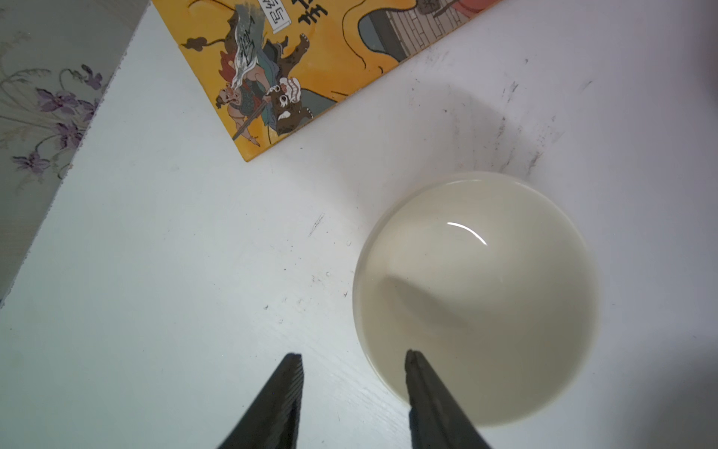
Q: distance from camera to the spot at x=288, y=336?
A: about 187 millimeters
Q: What distance is there between the cream bowl near x=478, y=296 and the yellow book near x=311, y=58?
A: about 191 millimeters
Q: Need depth of the yellow book near x=311, y=58 from the camera.
A: about 173 millimeters
Q: What's the distance from my viewpoint to the cream bowl near x=478, y=296?
A: about 172 millimeters
Q: Less than 200 millimeters from the camera: is that where the spot at x=272, y=395 is?
A: yes
